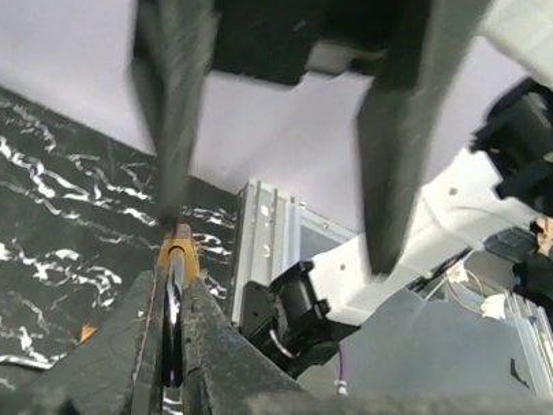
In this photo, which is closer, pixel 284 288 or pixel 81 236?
pixel 284 288

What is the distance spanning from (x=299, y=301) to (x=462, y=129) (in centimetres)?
36.4

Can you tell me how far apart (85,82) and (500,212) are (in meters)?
0.533

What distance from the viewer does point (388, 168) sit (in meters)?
0.166

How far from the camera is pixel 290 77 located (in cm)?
20.6

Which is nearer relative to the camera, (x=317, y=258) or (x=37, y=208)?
(x=317, y=258)

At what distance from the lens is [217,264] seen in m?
0.742

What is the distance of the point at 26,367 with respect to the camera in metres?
0.516

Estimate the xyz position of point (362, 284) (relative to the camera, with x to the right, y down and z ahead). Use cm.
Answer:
(7.4, 6.9, 54.3)

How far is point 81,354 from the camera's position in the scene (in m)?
0.088

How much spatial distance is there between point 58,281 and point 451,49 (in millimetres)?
523

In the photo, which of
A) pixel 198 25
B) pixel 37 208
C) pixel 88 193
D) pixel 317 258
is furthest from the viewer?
pixel 88 193

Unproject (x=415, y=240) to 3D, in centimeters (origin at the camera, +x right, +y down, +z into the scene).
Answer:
(11.2, 2.8, 51.0)

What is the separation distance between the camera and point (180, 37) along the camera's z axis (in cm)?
14.5

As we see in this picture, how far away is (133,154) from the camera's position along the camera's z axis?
0.778 metres

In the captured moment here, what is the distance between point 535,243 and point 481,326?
74.82 inches

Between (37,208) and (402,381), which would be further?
(402,381)

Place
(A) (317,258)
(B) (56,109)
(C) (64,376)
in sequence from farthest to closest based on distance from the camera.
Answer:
(B) (56,109)
(A) (317,258)
(C) (64,376)

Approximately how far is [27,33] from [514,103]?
1.848 feet

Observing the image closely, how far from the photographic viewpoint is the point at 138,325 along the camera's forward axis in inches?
4.03

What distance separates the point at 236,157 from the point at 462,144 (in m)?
0.298

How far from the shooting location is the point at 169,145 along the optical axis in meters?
0.148

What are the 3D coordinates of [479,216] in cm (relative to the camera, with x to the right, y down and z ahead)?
(15.4, 0.7, 48.4)
